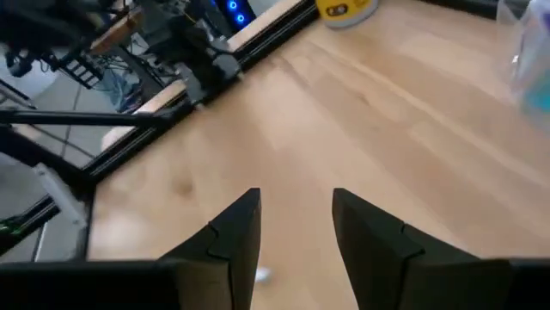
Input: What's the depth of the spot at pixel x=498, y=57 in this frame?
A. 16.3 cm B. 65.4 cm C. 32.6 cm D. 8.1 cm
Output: C.
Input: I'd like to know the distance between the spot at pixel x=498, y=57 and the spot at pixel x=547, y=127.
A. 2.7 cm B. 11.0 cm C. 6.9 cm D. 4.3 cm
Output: B.
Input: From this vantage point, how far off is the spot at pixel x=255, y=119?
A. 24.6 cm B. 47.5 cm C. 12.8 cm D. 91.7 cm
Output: B.
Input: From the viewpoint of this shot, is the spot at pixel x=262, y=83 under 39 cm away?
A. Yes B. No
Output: B.
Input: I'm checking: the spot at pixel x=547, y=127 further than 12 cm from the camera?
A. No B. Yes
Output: B.
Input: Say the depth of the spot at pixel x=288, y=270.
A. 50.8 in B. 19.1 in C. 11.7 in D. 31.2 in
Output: C.
